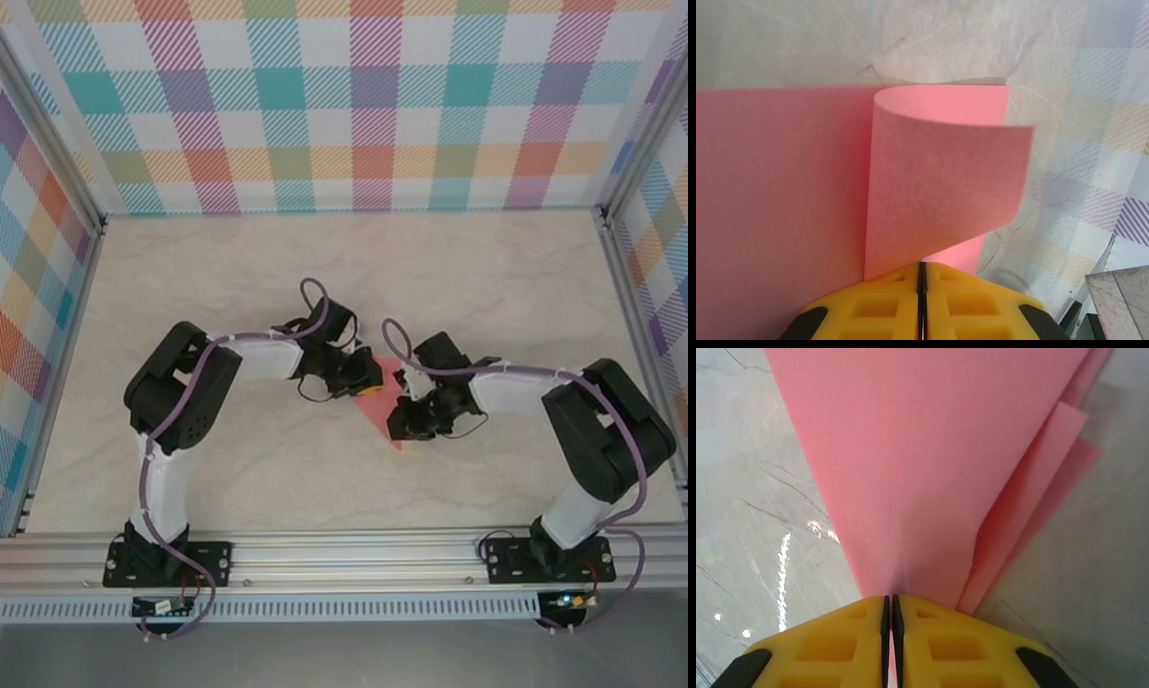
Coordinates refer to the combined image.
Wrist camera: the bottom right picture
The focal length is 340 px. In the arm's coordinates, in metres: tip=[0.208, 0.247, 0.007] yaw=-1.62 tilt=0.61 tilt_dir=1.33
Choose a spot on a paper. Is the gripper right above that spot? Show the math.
Paper: at (916, 408)
Going straight down, the gripper lands at: (892, 612)
Error right in the picture: about 0.008 m
Error up in the picture: about 0.056 m
Picture right, in the arm's axes = (cos(yaw), sin(yaw)) = (cos(-1.62), sin(-1.62)) = (-0.049, -0.999)
Picture up, in the arm's axes = (-sin(yaw), cos(yaw)) = (0.999, -0.049)
Move = error right * picture right + error up * picture up = 0.008 * (-0.049, -0.999) + 0.056 * (0.999, -0.049) = (0.056, -0.011) m
New position = tip + move = (0.208, 0.247) + (0.056, -0.011) = (0.264, 0.236) m
Length of the move = sqrt(0.056^2 + (-0.011)^2) = 0.057 m
Lined up (within 0.02 m)? 0.057 >= 0.02, so no
